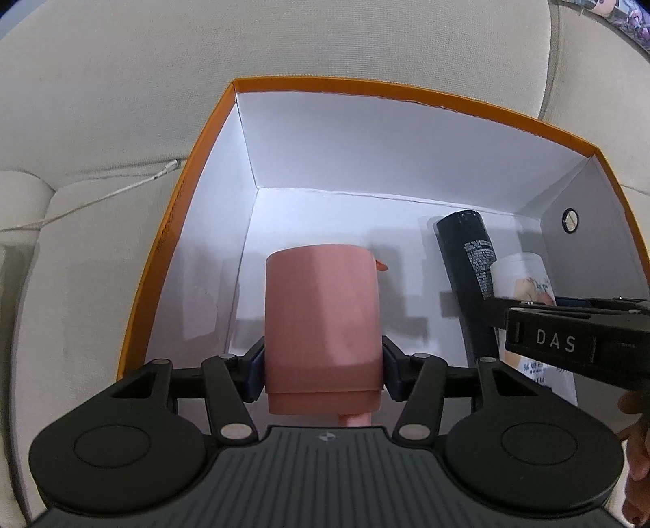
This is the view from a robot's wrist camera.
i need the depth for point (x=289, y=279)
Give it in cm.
12.3 centimetres.
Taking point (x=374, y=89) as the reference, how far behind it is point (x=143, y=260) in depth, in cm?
8.3 centimetres.
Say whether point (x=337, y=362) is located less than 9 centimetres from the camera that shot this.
Nope.
